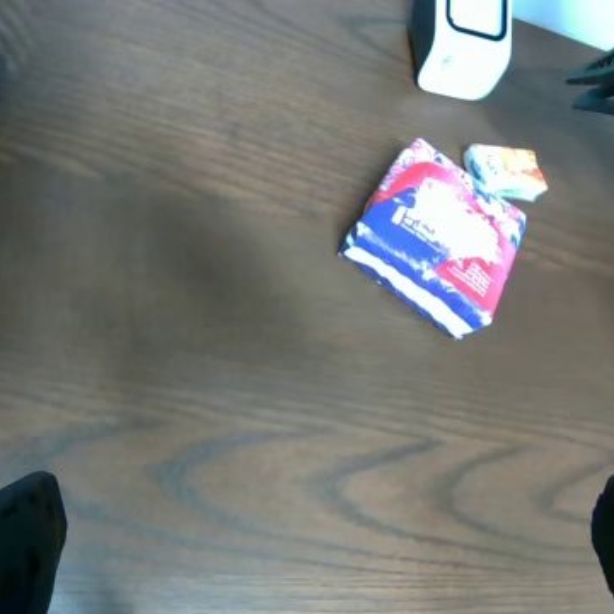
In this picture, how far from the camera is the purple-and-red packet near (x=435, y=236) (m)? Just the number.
0.463
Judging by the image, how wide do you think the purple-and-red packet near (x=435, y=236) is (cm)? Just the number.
13.7
